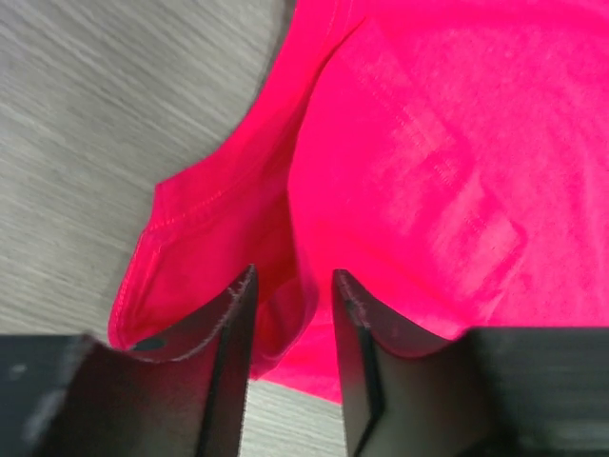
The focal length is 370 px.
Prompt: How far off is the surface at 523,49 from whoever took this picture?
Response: around 229 mm

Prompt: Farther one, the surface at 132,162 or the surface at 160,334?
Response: the surface at 132,162

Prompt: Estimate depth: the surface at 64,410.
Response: around 32 mm

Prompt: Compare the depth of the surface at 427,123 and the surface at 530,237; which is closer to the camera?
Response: the surface at 427,123

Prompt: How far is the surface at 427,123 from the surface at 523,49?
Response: around 86 mm

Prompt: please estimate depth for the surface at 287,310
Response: around 180 mm

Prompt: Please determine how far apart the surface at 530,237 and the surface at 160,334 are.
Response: around 259 mm

